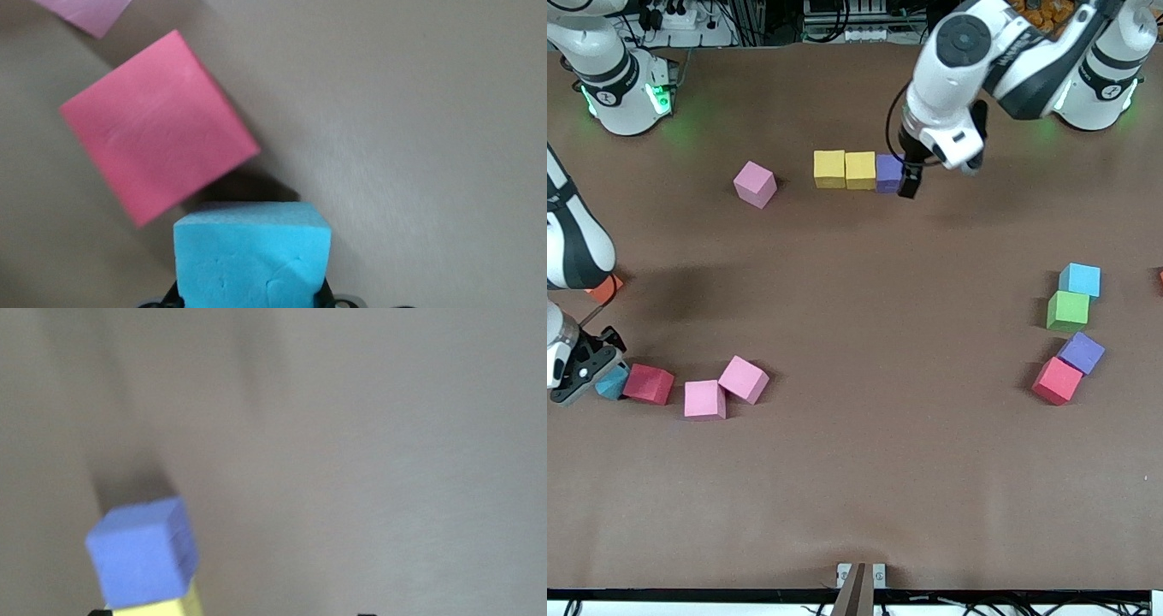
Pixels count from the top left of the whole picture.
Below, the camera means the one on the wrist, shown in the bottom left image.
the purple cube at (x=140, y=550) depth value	29.0cm
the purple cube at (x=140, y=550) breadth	7.8cm
